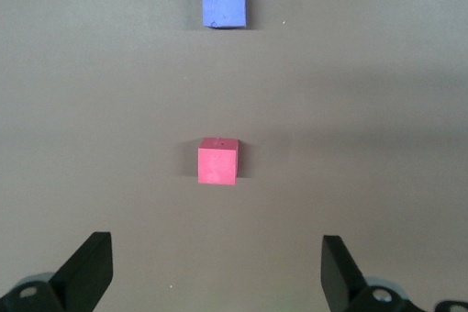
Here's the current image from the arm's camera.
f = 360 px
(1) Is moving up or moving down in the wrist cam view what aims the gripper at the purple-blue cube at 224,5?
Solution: Up
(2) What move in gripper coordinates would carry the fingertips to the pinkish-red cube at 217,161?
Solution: 25 mm to the left; 37 mm down; 397 mm forward
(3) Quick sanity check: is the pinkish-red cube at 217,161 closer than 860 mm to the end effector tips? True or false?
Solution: True
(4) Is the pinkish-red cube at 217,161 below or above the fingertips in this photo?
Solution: Above
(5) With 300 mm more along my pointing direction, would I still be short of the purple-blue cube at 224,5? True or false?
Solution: True
